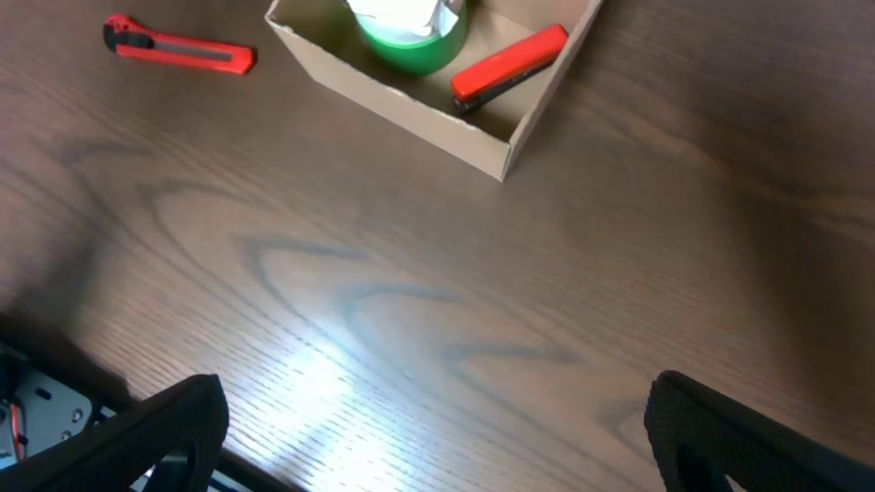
Q: What's the distance to the box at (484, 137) from the camera position? Roughly is fine.
A: roughly 11 in
Q: Where does the box sit, left or right, with respect to the gripper?
A: right
